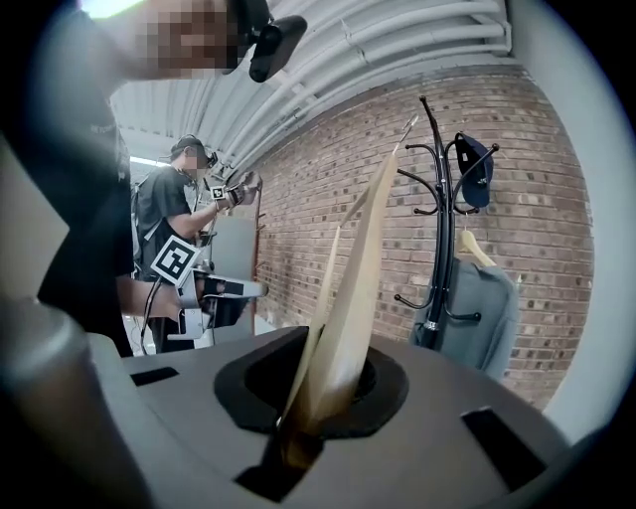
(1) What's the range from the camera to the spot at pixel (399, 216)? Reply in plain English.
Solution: Looking through the camera, the spot at pixel (399, 216) is about 732 millimeters away.
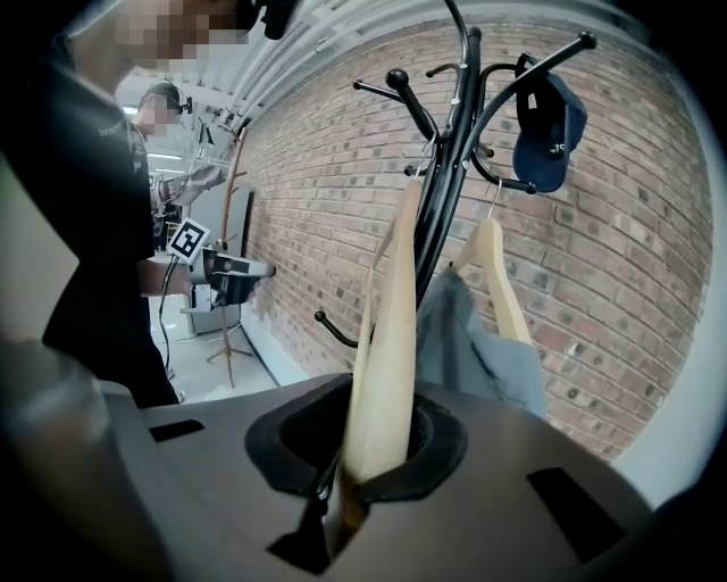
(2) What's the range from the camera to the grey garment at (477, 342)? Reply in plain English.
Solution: Looking through the camera, the grey garment at (477, 342) is about 103 millimeters away.
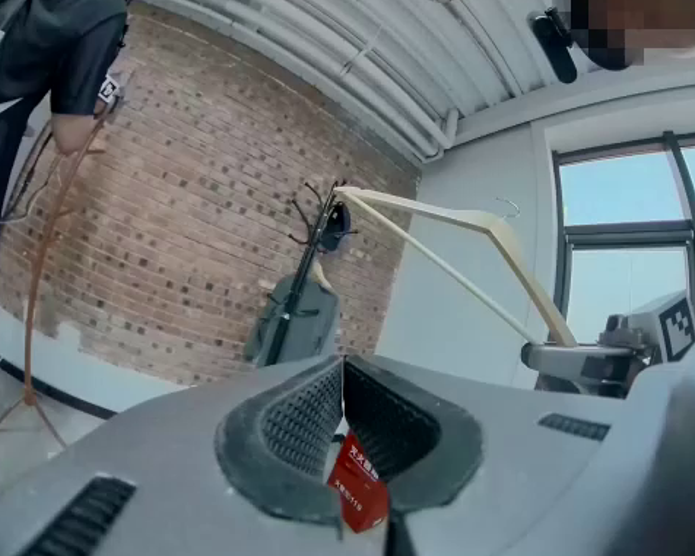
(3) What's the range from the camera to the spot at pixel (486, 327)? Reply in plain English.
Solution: Looking through the camera, the spot at pixel (486, 327) is about 1223 millimeters away.
